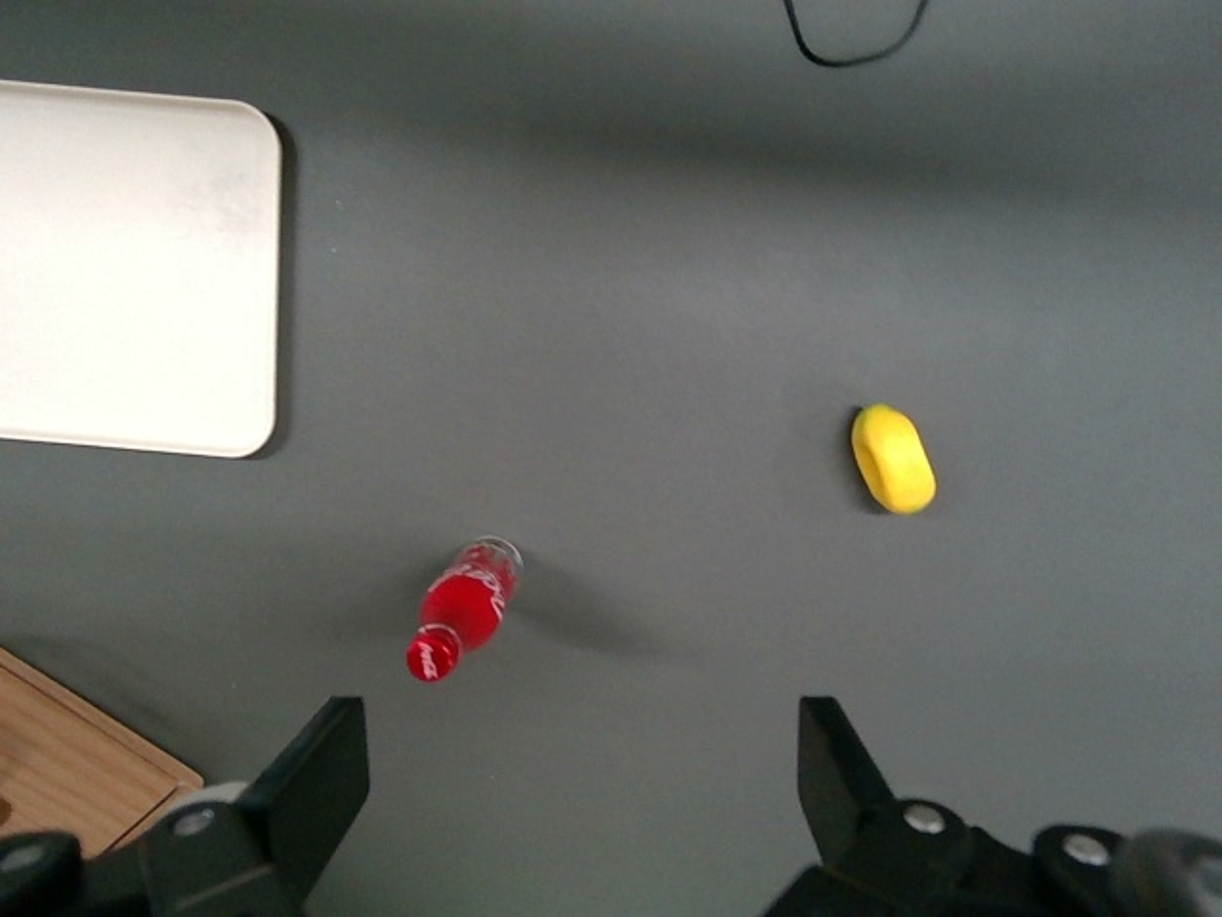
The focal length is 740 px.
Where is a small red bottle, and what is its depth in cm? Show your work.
Location: (468, 597)
Opposite edges: (433, 583), (492, 635)
Size in pixels = sqrt((492 - 433)^2 + (635 - 583)^2) = 79 px
True size ≈ 5.2 cm
Distance from the camera = focal length * true size / size in pixels = 740 * 5.2 / 79 = 48.7 cm
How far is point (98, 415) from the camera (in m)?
0.584
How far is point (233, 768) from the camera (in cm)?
62.9
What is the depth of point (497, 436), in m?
0.588
